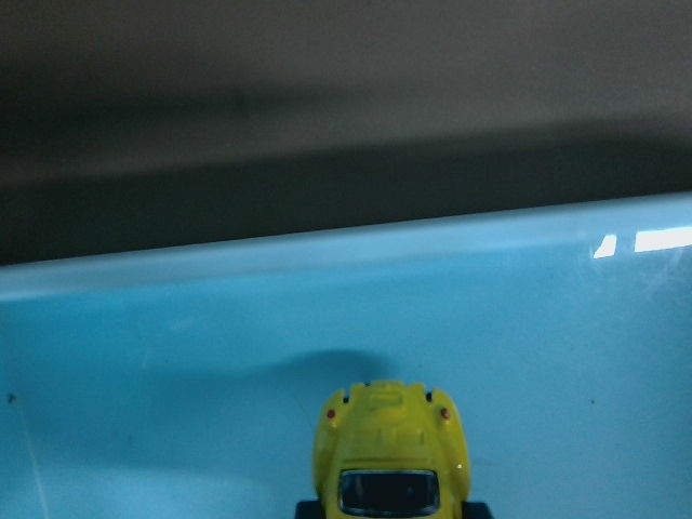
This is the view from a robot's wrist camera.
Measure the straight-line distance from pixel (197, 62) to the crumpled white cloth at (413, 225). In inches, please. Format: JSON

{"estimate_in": null}

